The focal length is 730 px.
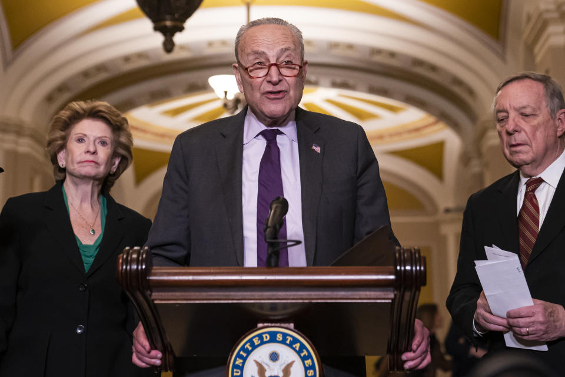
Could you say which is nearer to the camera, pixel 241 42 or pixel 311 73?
pixel 241 42

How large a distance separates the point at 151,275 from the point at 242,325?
0.71ft

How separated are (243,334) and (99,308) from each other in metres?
1.25

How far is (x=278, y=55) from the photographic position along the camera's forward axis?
192 centimetres

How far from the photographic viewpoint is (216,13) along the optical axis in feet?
30.7

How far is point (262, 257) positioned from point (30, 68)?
8.35 m

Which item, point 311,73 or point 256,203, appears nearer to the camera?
point 256,203

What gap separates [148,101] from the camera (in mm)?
10977

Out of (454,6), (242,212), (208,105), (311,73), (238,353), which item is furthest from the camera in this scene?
(208,105)

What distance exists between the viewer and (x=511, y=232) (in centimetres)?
241

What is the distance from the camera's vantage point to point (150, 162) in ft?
53.1

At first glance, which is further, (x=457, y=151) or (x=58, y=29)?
(x=457, y=151)

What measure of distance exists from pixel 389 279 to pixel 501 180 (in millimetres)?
1420

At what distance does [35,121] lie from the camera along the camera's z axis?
9734 millimetres

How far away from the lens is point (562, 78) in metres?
6.79

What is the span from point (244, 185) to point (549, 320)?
978mm

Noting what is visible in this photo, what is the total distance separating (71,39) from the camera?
9.30 metres

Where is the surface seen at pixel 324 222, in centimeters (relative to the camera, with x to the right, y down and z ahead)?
(10, 8, 182)

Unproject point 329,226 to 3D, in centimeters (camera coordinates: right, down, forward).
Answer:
(12, 9, 182)

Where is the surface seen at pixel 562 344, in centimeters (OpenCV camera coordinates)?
(85, 47, 222)

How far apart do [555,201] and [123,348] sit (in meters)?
1.55

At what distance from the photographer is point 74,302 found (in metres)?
2.58

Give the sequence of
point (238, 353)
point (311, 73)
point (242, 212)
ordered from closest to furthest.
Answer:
1. point (238, 353)
2. point (242, 212)
3. point (311, 73)
